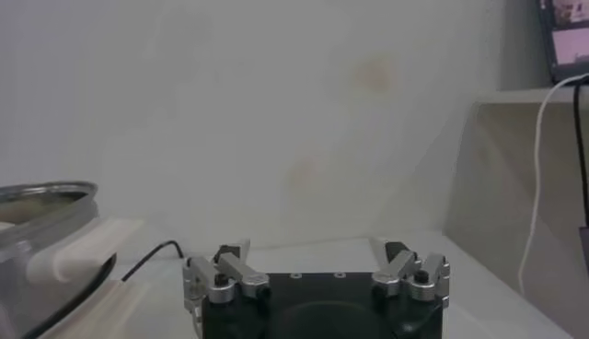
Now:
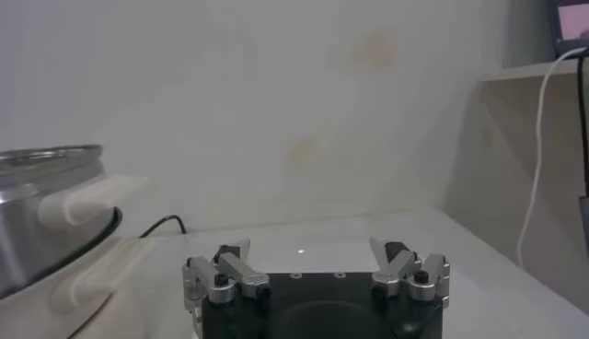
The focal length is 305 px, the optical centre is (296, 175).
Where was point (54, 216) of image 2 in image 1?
[43, 274]
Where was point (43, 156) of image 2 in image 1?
[36, 192]
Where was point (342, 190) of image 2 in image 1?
[341, 213]
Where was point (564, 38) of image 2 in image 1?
[559, 62]
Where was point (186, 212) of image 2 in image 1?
[183, 235]
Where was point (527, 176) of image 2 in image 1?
[527, 197]
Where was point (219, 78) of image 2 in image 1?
[216, 104]
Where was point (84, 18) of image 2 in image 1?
[82, 46]
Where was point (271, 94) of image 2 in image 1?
[269, 119]
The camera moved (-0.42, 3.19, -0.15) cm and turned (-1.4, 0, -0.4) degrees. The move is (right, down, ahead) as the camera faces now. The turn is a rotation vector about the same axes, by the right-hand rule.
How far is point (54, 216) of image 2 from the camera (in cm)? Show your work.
In image 1: (43, 274)
Lens distortion: small
Corrected for the turn = (43, 274) rotated by (1.4, 0, 0.4) degrees = (44, 264)
Shift in y = 264 - 216 = 48 px
Pixels from centre = 264 - 175 = 89 px
Depth = (focal length * move down - pixels from centre * move ahead) / shift = (305 * 3.19 - 89 * (-0.15)) / 48 = (972.95 - (-13.35)) / 48 = 986.3 / 48 = 20.5 cm
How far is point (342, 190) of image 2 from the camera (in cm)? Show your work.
In image 1: (341, 213)
Lens distortion: small
Corrected for the turn = (341, 213) rotated by (1.4, 0, 0.4) degrees = (341, 206)
Shift in y = 206 - 190 = 16 px
Pixels from centre = 206 - 175 = 31 px
Depth = (focal length * move down - pixels from centre * move ahead) / shift = (305 * 3.19 - 31 * (-0.15)) / 16 = (972.95 - (-4.65)) / 16 = 977.6 / 16 = 61.1 cm
